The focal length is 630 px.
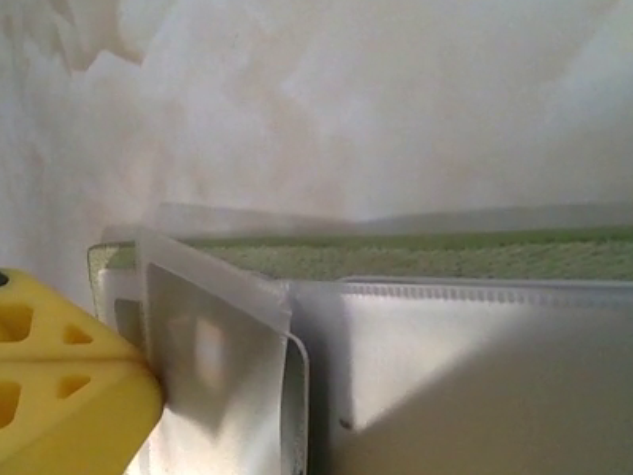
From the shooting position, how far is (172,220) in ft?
0.407

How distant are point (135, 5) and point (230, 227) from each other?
48mm

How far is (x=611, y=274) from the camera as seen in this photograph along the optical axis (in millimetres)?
63

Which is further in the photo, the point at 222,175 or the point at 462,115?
the point at 222,175

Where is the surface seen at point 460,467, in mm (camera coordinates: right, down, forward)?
(18, 29, 78)

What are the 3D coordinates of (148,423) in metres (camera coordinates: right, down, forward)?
(-0.034, 0.038, 0.123)

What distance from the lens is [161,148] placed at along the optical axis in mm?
123

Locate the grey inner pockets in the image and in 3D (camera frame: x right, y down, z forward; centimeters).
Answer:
[578, 423], at (2.8, 2.0, 6.6)

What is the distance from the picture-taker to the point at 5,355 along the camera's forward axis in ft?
0.373

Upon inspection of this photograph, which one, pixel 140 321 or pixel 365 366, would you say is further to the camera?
pixel 140 321

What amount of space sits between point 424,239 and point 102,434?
0.241ft

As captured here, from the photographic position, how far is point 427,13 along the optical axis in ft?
0.244

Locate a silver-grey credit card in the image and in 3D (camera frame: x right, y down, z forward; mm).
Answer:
(297, 407), at (-3, 26, 95)

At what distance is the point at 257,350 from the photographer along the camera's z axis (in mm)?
100

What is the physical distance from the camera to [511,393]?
72mm

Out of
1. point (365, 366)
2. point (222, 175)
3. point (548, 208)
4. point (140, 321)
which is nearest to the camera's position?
point (548, 208)

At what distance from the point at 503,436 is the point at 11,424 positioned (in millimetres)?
81

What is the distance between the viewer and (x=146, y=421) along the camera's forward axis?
0.400 ft

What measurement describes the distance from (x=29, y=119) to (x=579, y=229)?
155 millimetres
